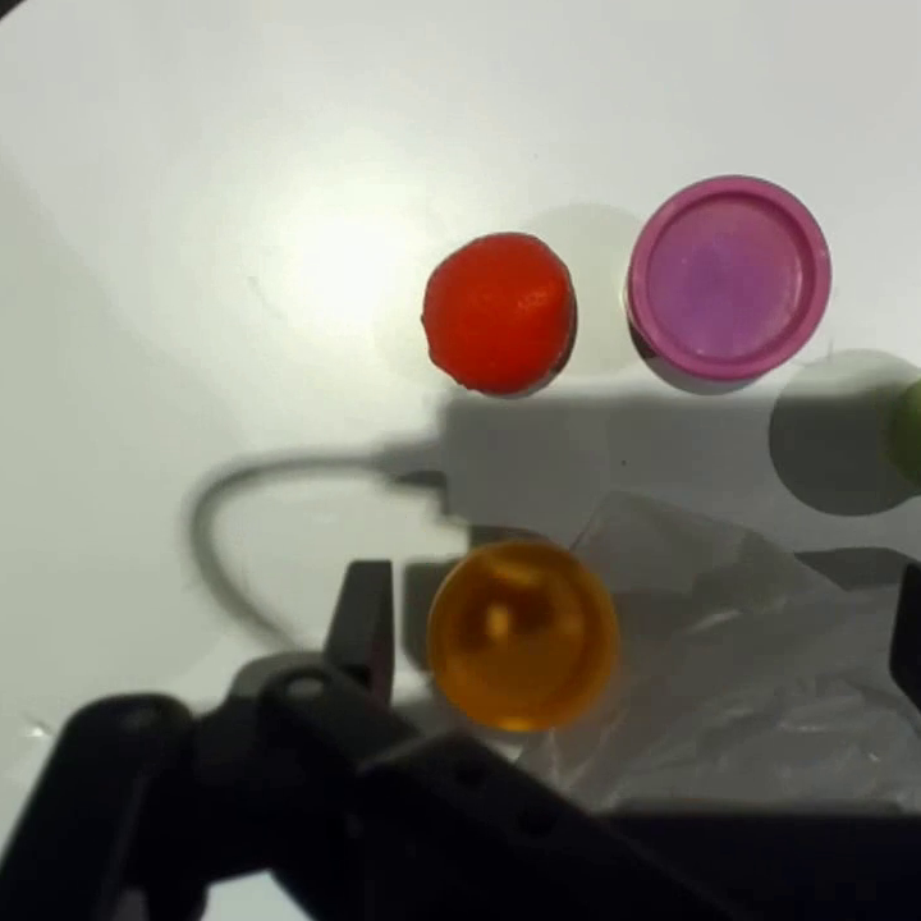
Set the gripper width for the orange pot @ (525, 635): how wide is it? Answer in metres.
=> 0.050 metres
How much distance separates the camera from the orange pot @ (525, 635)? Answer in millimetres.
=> Depth: 246 millimetres.
